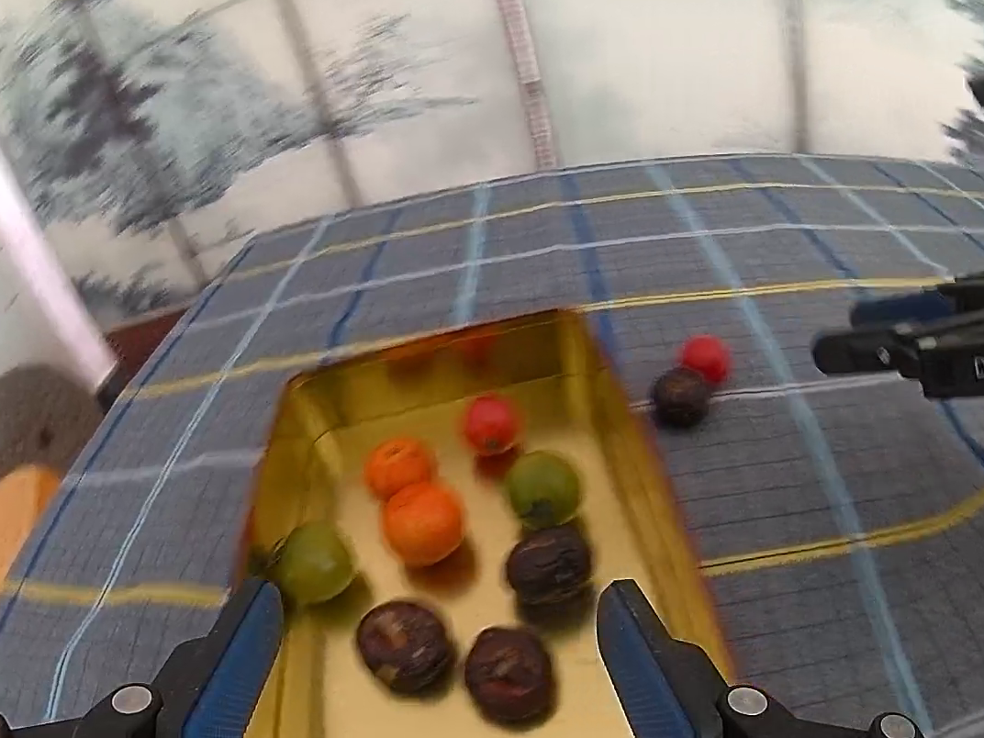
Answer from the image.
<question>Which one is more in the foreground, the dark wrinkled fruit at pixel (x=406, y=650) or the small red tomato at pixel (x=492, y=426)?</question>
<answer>the dark wrinkled fruit</answer>
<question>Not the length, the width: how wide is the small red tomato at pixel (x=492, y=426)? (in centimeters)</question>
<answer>2.9 centimeters</answer>
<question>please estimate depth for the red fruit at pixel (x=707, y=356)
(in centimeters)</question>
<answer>28.5 centimeters</answer>
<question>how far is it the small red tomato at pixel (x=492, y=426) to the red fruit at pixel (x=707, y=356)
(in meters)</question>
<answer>0.127 meters</answer>
